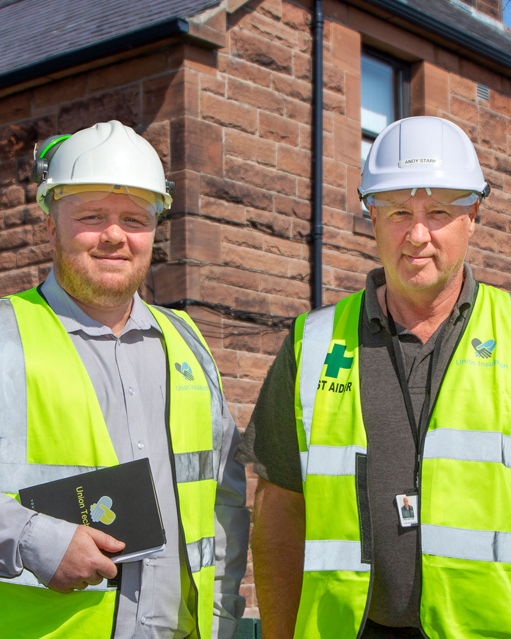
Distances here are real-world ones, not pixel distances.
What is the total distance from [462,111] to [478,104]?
0.32m

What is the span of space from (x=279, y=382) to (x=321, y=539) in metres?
0.46

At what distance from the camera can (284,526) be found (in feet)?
9.40

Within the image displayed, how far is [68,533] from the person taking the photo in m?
2.57

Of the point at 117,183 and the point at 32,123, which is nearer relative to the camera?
the point at 117,183

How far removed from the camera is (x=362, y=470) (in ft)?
8.91

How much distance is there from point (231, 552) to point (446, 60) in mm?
8006

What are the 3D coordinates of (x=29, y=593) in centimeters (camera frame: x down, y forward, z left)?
(69, 268, 57)

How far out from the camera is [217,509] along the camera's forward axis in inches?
126

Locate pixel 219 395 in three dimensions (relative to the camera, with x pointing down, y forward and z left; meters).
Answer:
(0.23, 3.27, 0.11)

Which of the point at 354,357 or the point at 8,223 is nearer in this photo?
the point at 354,357

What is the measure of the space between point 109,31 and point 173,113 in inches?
48.7

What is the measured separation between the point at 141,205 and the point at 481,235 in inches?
298

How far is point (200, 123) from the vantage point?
309 inches

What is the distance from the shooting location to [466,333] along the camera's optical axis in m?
2.79

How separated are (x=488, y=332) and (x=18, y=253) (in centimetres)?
627

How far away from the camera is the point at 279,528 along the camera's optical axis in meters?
2.86

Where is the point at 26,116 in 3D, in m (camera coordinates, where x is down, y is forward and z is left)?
(-1.65, 8.76, 1.86)

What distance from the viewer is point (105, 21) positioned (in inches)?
356

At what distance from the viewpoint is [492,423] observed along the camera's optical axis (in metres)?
2.65

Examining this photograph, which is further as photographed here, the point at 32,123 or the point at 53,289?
the point at 32,123
